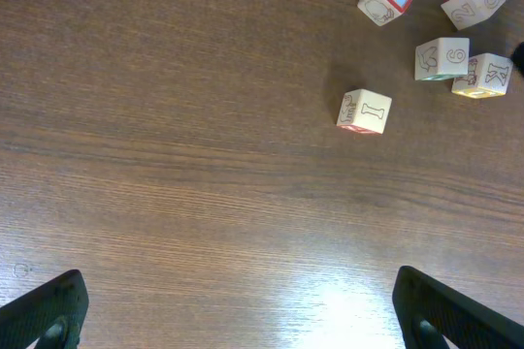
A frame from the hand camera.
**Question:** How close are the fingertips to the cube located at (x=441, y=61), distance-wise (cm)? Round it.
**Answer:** About 27 centimeters.

